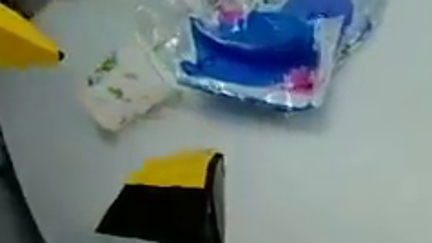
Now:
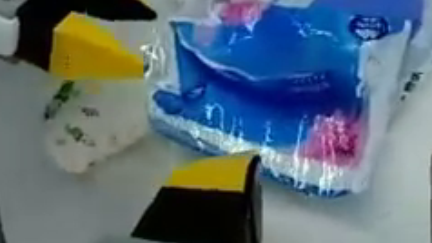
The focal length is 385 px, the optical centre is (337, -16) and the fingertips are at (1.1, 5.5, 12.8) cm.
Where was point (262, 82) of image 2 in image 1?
[254, 49]
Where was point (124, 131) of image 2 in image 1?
[153, 92]
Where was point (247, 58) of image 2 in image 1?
[245, 36]
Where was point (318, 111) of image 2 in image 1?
[287, 67]
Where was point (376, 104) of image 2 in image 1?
[325, 56]
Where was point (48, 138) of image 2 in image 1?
[89, 101]
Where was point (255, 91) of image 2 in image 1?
[248, 56]
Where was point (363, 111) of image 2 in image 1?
[318, 60]
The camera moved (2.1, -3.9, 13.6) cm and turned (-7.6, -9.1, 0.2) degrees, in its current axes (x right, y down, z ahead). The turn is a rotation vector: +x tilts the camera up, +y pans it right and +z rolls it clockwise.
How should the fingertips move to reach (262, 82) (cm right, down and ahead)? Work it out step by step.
Same point in image 1: (254, 49)
Lens distortion: small
Without the rotation = (254, 49) rotated by (7.6, 9.1, -0.2) degrees = (317, -3)
Shift in y = -3 - 82 = -85 px
Pixels from centre = -3 - (-16) = 13 px
Depth = (focal length * move down - pixels from centre * move ahead) / shift = (385 * (-3.9) - 13 * 13.6) / (-85) = (-1501.5 - 176.8) / (-85) = -1678.3 / (-85) = 19.7 cm
Right of the camera ~ -4.0 cm
Down from the camera ~ 5.2 cm
Offset = (right, down, depth) - fingertips = (-4.0, 5.2, 19.7) - (1.1, 5.5, 12.8) = (-5.1, -0.3, 6.9) cm
Between the fingers? no
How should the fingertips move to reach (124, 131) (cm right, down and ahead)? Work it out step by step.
Same point in image 1: (153, 92)
Lens distortion: too large to triangulate
Depth by eye ~ 19.9 cm
Right of the camera ~ -13.2 cm
Down from the camera ~ 9.1 cm
Offset = (right, down, depth) - fingertips = (-13.2, 9.1, 19.9) - (1.1, 5.5, 12.8) = (-14.3, 3.6, 7.1) cm
Between the fingers? no
